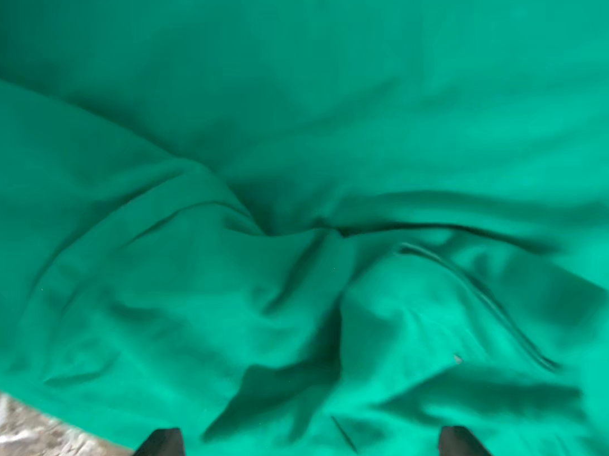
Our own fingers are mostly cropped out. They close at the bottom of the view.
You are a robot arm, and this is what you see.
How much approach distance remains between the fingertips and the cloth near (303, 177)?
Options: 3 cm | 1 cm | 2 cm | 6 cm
6 cm
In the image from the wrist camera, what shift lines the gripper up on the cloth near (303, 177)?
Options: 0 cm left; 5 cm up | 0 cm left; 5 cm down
0 cm left; 5 cm up
